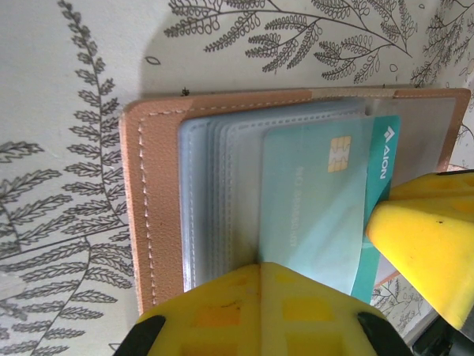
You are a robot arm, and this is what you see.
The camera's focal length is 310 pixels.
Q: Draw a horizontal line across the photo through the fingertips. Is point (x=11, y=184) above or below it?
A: Above
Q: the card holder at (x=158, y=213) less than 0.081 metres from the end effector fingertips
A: Yes
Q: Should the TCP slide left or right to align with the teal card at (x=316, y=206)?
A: Right
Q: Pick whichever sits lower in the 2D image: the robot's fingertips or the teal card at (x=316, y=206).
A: The robot's fingertips
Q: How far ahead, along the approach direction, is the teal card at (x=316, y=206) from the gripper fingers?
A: About 13 millimetres
